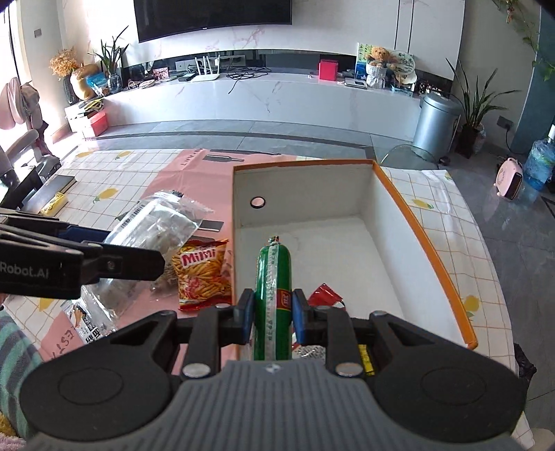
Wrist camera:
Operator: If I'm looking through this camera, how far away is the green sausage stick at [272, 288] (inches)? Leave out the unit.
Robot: 5.1
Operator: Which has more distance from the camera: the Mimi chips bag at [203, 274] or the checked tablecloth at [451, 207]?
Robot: checked tablecloth
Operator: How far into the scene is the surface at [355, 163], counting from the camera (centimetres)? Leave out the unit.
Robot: 36.6
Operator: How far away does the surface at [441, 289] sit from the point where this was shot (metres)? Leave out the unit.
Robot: 0.227
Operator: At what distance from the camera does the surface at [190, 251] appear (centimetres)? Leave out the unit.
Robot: 31.5
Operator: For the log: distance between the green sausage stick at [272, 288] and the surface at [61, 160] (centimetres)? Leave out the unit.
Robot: 241.7
